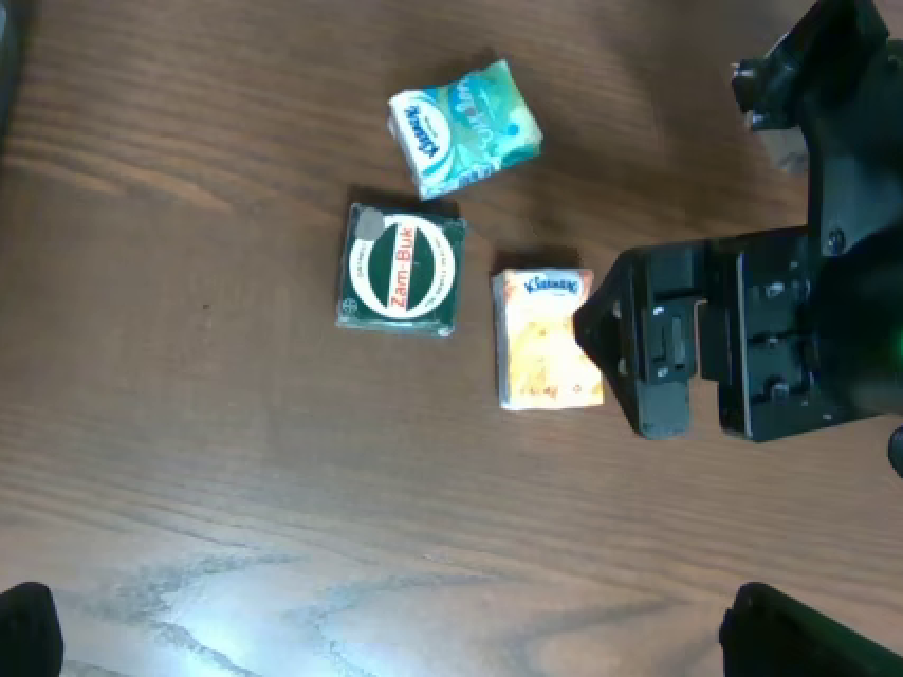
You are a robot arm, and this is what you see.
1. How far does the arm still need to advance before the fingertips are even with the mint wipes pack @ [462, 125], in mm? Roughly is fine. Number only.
309
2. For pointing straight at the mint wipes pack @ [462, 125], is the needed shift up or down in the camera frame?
up
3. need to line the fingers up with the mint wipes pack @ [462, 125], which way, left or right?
right
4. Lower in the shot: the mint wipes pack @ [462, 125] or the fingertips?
the fingertips
